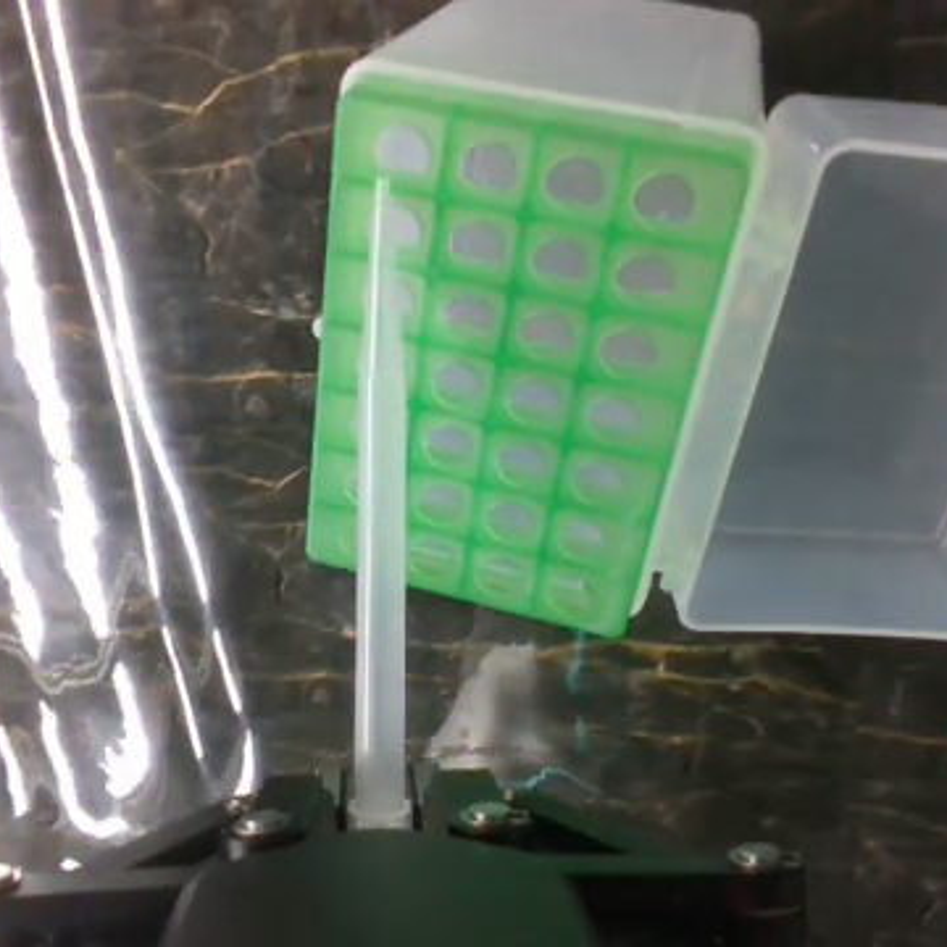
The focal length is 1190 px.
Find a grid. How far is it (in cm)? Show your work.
Position in the image: (561, 214)
Opposite edges: (323, 301), (688, 392)
Size in pixels = √((688 − 323)² + (392 − 301)²) = 376 px
True size ≈ 8.1 cm
Distance from the camera = focal length × true size / size in pixels = 1190 × 8.1 / 376 = 25.6 cm
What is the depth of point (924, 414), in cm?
36.2
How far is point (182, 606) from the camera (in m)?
0.52
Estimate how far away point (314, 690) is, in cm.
52.5
